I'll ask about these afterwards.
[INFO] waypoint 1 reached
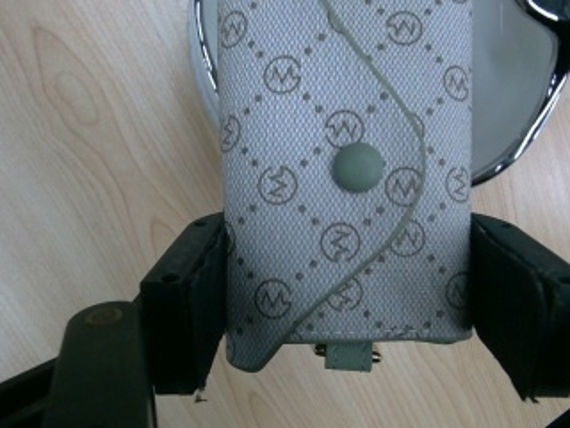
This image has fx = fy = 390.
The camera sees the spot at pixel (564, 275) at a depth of 62 mm.
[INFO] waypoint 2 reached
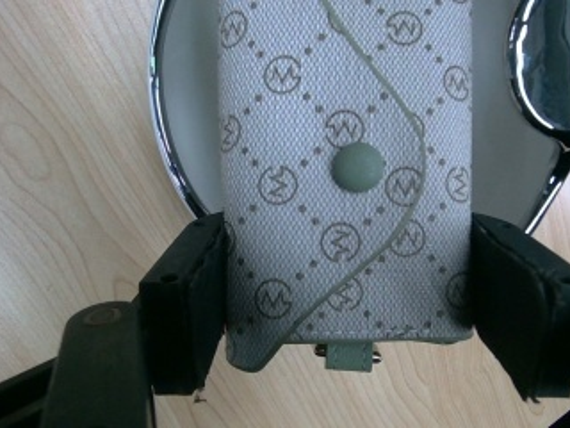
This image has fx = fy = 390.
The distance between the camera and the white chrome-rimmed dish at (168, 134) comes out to 113 mm.
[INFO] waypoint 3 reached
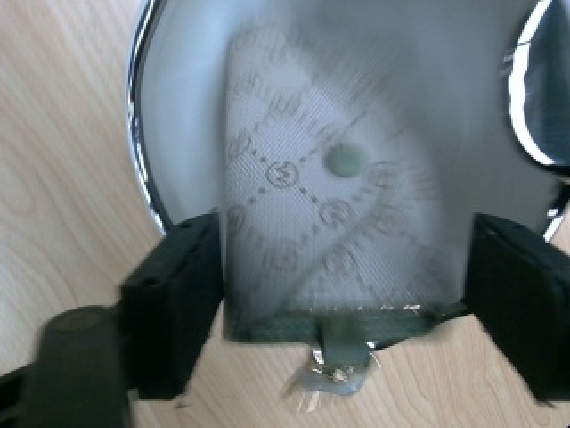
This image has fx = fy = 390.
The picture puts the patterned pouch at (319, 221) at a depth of 89 mm.
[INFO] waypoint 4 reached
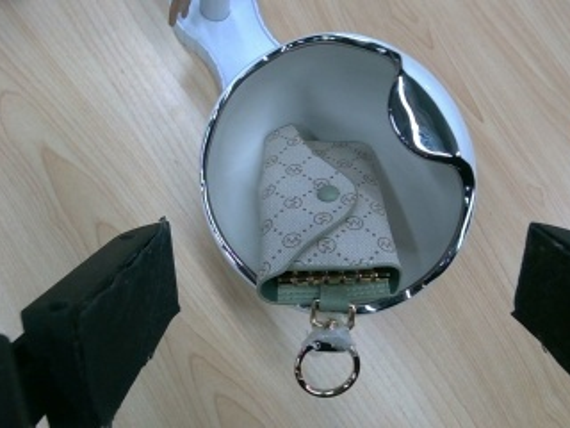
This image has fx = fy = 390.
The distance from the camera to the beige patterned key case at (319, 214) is 177 mm.
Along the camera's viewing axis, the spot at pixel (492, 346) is 268 mm out.
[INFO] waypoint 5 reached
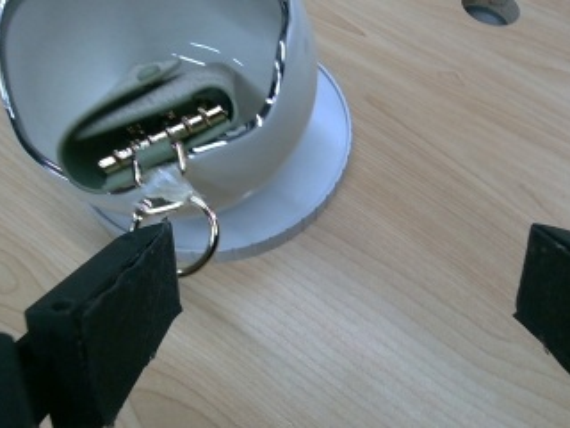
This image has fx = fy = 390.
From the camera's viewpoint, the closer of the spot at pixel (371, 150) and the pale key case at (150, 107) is the pale key case at (150, 107).
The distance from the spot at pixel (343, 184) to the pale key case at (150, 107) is 128 mm.
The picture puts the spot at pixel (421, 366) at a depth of 187 mm.
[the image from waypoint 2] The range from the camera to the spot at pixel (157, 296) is 66 mm.
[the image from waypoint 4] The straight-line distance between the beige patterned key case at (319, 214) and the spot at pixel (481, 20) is 265 mm.
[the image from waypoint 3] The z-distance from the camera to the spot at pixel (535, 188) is 105 mm.
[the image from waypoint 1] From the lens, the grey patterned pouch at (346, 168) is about 76 mm away.
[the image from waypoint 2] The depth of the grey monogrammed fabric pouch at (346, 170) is 75 mm.
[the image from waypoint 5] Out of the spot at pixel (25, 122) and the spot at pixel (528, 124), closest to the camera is the spot at pixel (25, 122).
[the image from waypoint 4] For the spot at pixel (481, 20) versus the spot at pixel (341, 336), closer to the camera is the spot at pixel (341, 336).
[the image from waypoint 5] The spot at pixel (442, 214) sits 224 mm from the camera.
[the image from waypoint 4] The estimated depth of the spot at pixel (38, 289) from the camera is 231 mm.
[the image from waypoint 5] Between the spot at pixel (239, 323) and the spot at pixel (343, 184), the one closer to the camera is the spot at pixel (239, 323).
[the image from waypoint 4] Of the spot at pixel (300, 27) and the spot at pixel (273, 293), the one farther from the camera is the spot at pixel (300, 27).
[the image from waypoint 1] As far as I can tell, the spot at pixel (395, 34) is 75 mm from the camera.
